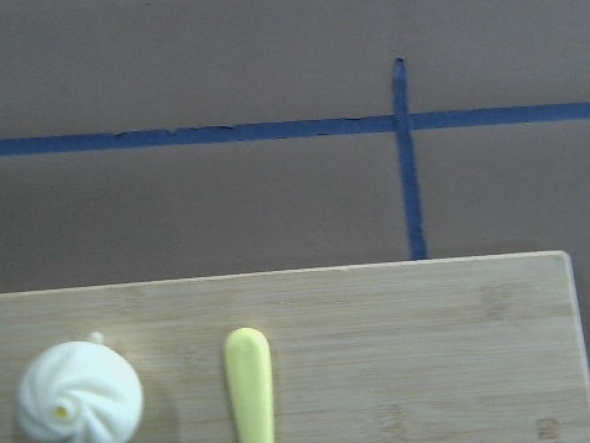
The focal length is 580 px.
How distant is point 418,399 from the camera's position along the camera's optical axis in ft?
0.996

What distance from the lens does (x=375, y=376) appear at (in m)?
0.305

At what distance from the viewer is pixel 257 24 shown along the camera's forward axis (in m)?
0.343

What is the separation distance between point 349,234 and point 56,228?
16.5 cm

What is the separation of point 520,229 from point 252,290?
15.4 cm

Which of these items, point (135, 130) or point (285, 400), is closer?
point (285, 400)

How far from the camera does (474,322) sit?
30.9 centimetres

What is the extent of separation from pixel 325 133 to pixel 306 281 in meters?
0.088

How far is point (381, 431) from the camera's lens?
11.86 inches

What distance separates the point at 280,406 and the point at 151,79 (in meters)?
0.199

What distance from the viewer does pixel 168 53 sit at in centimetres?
33.9

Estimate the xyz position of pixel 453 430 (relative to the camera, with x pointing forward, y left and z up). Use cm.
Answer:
(30.1, -8.3, -10.9)

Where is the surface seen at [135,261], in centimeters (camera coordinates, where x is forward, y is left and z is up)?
(32.1, 8.9, -2.2)

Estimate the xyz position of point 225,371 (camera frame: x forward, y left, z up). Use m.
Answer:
(0.303, 0.036, -0.079)

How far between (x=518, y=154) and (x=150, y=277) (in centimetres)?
22.1

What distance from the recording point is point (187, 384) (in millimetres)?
300

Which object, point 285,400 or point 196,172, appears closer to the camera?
point 285,400

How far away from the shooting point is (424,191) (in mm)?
330

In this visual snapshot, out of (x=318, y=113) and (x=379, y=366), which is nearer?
(x=379, y=366)

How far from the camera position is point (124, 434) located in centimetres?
27.3

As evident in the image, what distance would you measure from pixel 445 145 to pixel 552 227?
7.5 centimetres
